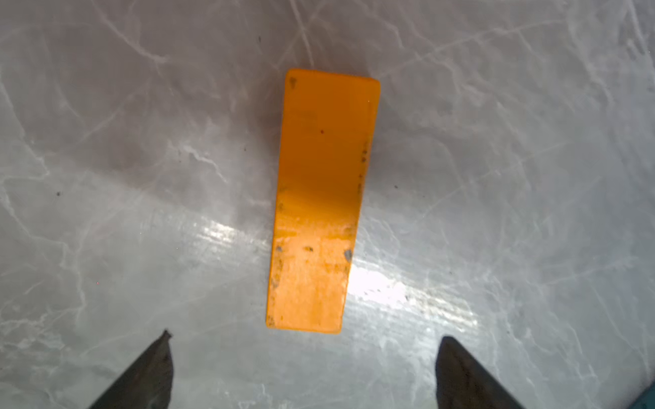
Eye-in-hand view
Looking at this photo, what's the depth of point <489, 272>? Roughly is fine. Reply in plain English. Point <489, 272> is at a depth of 139 mm.
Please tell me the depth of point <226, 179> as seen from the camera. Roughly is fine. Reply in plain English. Point <226, 179> lies at roughly 121 mm from the camera.
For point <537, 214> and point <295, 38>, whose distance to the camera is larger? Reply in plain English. Of point <537, 214> and point <295, 38>, the more remote from the camera is point <537, 214>.
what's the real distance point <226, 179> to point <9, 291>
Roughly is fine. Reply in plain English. The distance separating point <226, 179> and point <9, 291> is roughly 105 mm.
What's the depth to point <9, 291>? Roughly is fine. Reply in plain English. Point <9, 291> appears at a camera distance of 137 mm.
